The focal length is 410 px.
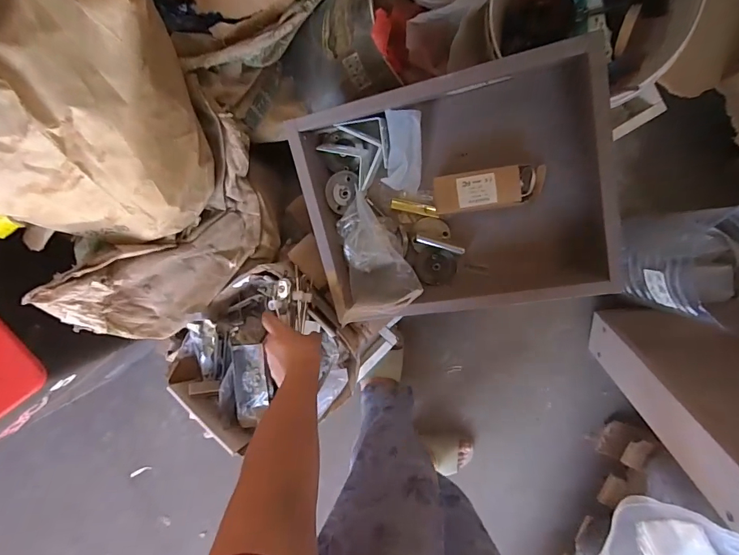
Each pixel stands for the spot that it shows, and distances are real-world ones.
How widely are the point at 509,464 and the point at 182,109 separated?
3.652 feet

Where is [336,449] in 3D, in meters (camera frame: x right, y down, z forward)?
(-0.082, 0.425, 1.037)

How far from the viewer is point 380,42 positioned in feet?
1.72

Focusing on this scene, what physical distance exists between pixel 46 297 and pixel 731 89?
130.8 cm

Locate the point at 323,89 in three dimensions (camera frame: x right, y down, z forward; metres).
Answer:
(-0.080, -0.328, 0.708)

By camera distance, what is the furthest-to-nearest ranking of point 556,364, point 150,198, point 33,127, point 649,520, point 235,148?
1. point 556,364
2. point 649,520
3. point 235,148
4. point 150,198
5. point 33,127

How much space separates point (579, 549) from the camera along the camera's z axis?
0.94 metres

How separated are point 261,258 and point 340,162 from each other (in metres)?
0.23

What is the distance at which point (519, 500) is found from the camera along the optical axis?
3.587ft

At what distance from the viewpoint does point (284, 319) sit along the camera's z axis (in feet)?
2.09

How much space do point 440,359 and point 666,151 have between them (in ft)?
2.52

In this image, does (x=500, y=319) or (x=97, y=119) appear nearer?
(x=97, y=119)

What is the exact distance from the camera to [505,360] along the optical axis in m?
1.12

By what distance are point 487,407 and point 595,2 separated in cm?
93.9

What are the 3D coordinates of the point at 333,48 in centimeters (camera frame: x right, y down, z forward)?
(-5.4, -35.0, 61.7)

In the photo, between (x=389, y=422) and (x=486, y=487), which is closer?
(x=389, y=422)

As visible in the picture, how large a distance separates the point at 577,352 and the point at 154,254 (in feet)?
3.28

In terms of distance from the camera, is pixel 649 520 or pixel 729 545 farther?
pixel 649 520

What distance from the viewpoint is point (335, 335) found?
2.257 ft

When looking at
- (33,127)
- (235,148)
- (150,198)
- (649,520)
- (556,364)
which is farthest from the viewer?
(556,364)

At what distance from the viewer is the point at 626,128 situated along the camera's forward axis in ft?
2.24

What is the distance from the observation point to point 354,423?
41.15 inches

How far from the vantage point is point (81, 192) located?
486 millimetres
